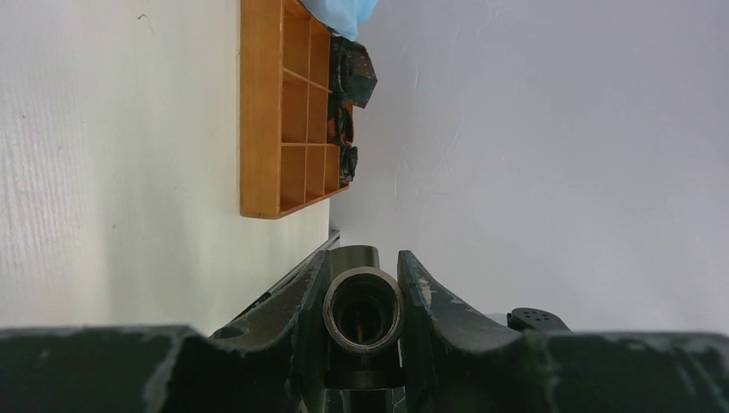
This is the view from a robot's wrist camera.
So how far away from us is the point at 620,79 in this picture? Tell me briefly.
Maybe 73.9 centimetres.
distance camera the point at 339,190
Tell me briefly.
Roughly 68.7 centimetres.
In this picture, how far from the camera is the point at 593,130? Tell me briefly.
Roughly 76.4 centimetres.
Find the distance between the point at 251,257 and the point at 593,130. Tell me briefly.
I'd say 71.5 centimetres.
Does the point at 314,337 sit beyond the 17 centimetres mark from the camera?
No.
How far back from the lens is the point at 411,235? Tell me briefly.
Looks like 87.2 centimetres.
